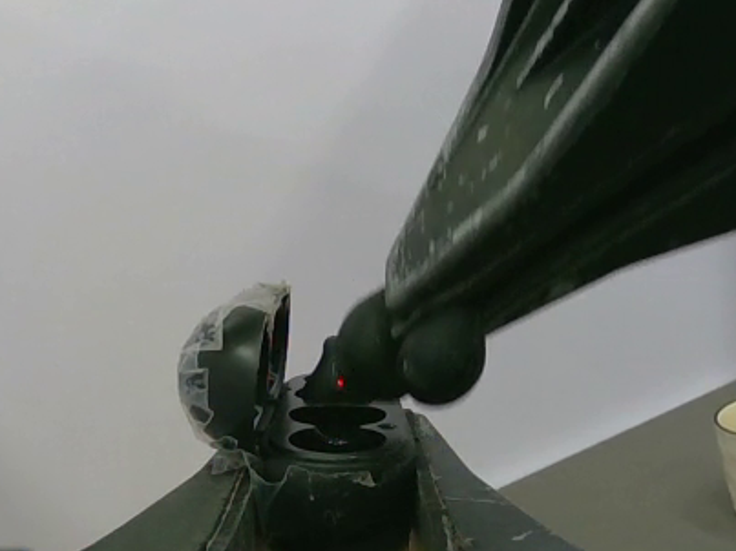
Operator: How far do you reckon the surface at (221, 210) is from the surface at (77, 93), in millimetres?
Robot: 164
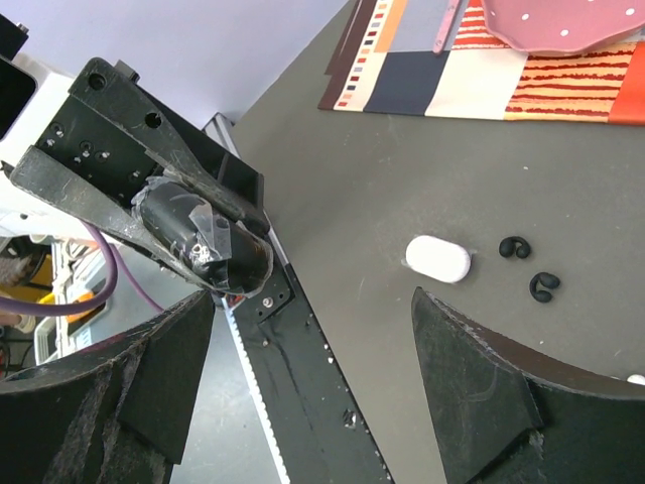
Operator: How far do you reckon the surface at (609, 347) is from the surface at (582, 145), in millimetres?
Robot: 184
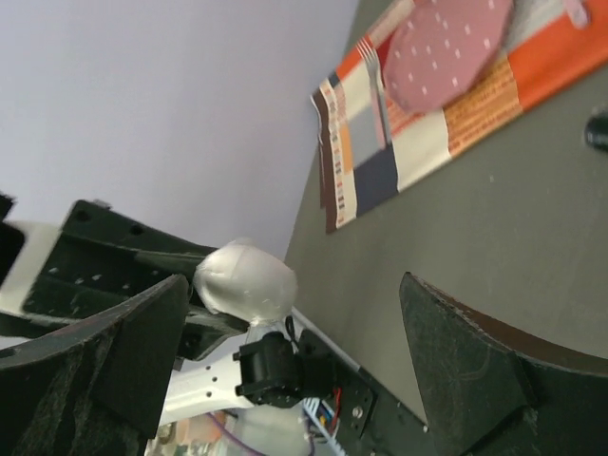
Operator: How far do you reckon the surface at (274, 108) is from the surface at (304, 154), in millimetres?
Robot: 116
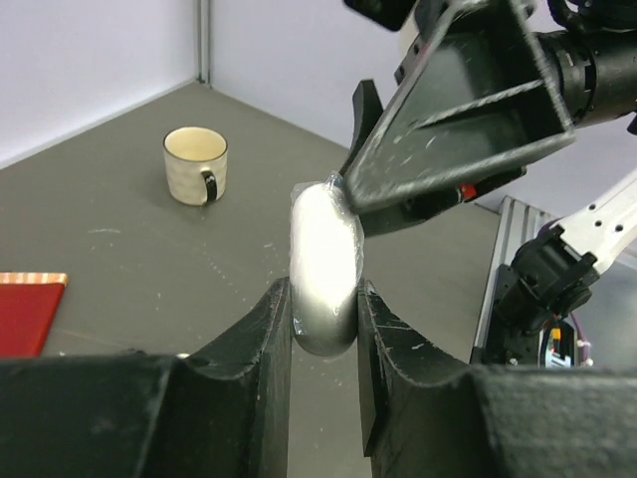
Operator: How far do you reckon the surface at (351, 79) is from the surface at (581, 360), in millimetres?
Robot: 621
